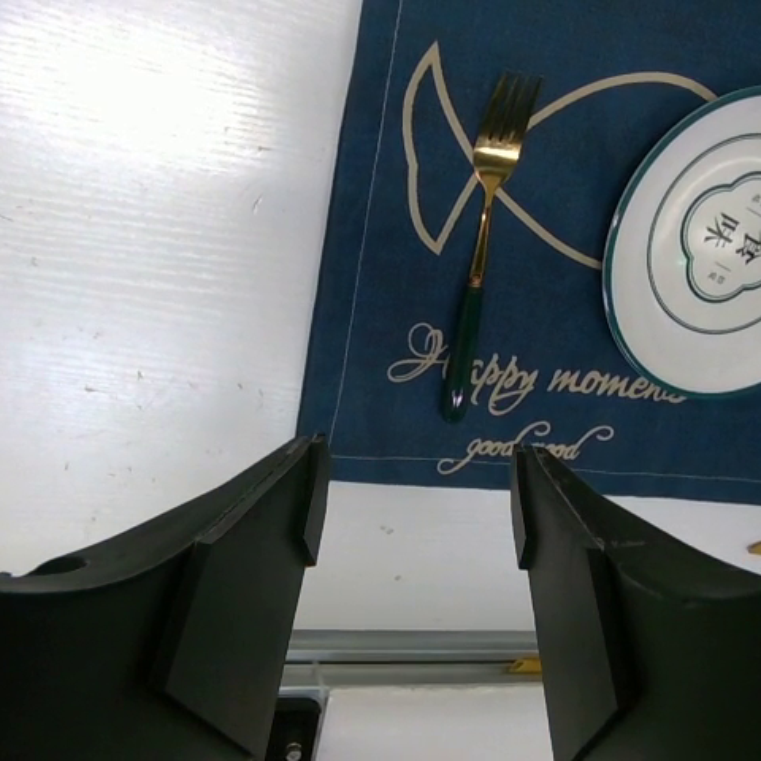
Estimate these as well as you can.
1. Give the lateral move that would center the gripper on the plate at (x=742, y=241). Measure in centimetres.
18.4 centimetres to the right to line up with the plate at (x=742, y=241).
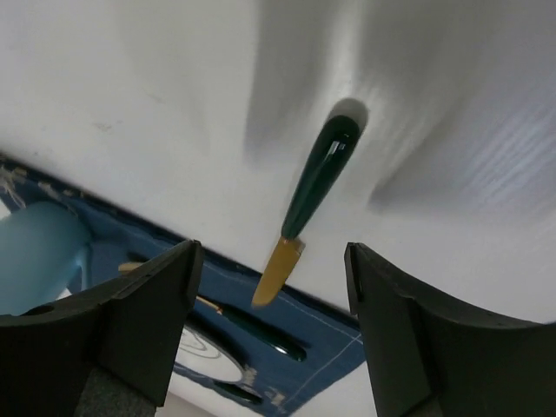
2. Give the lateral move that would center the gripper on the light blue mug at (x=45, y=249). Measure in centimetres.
18.9 centimetres to the left to line up with the light blue mug at (x=45, y=249).
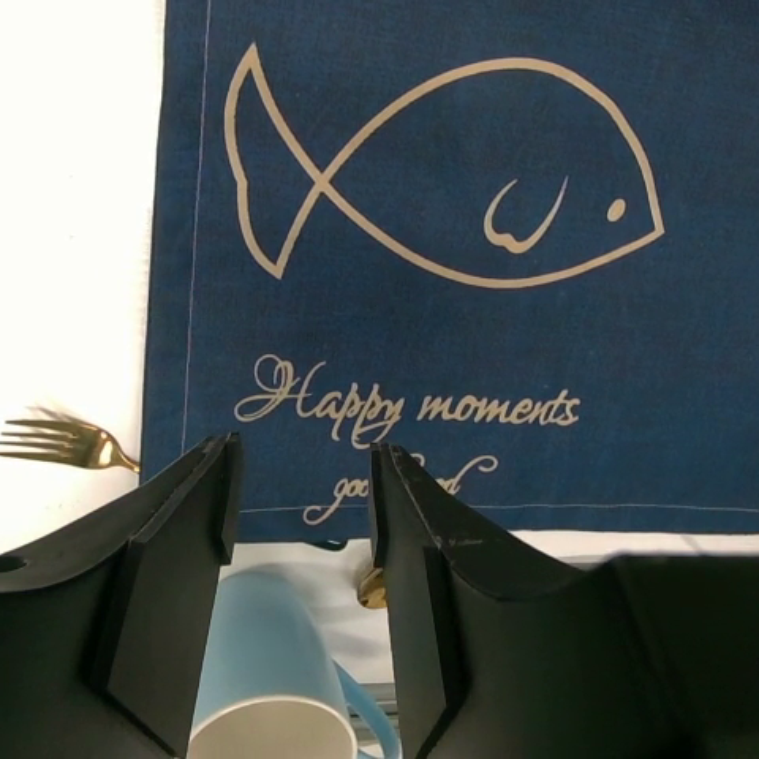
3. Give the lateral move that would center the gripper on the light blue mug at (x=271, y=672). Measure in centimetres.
1.8 centimetres to the left to line up with the light blue mug at (x=271, y=672).
